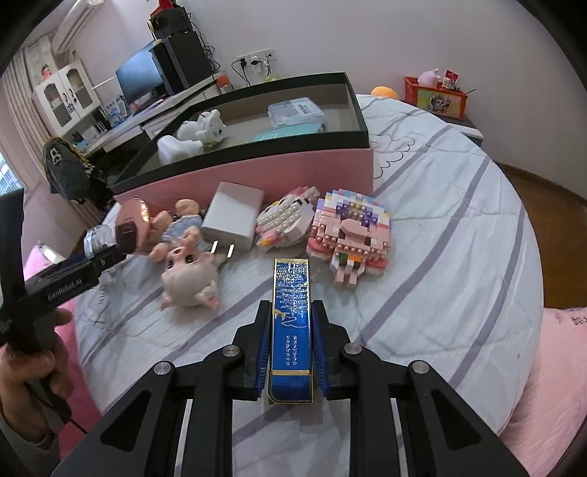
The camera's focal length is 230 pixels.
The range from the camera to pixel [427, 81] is 73.5 cm.
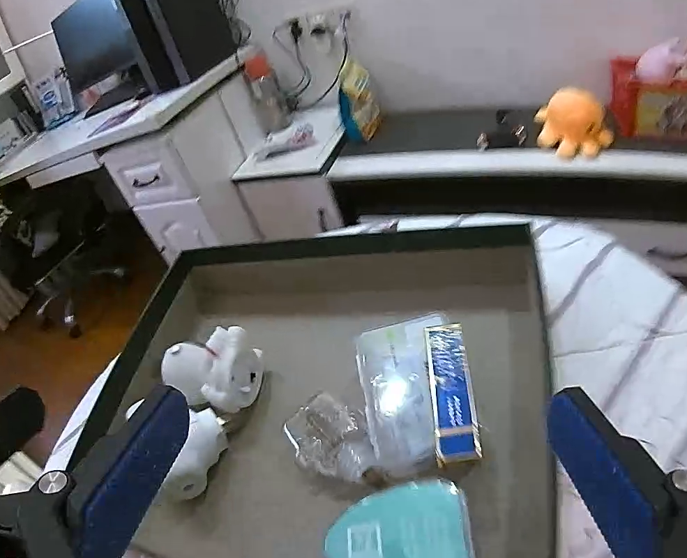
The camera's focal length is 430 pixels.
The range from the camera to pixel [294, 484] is 23.5 cm.
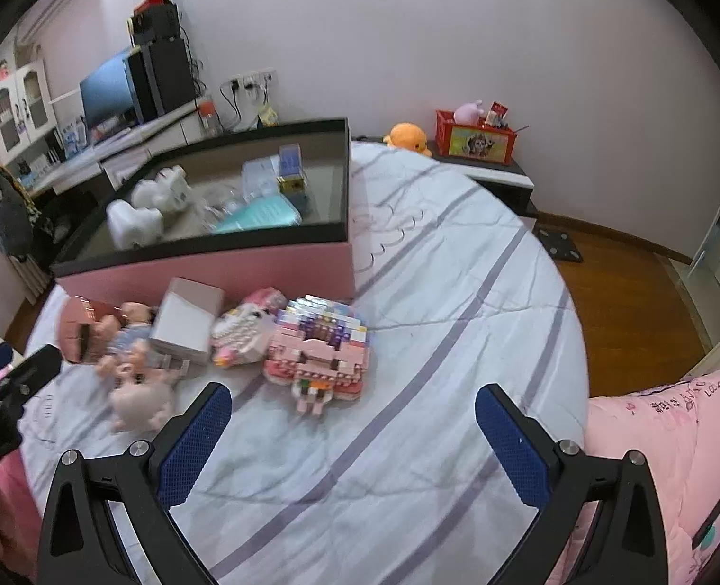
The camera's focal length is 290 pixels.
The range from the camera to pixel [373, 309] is 18.5 cm.
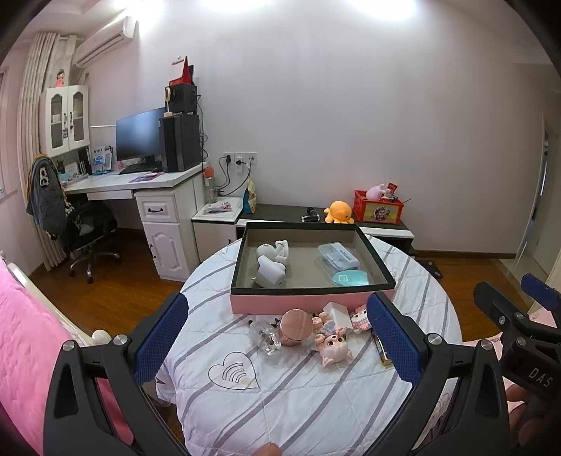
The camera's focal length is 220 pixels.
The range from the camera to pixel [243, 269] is 44.3 cm.
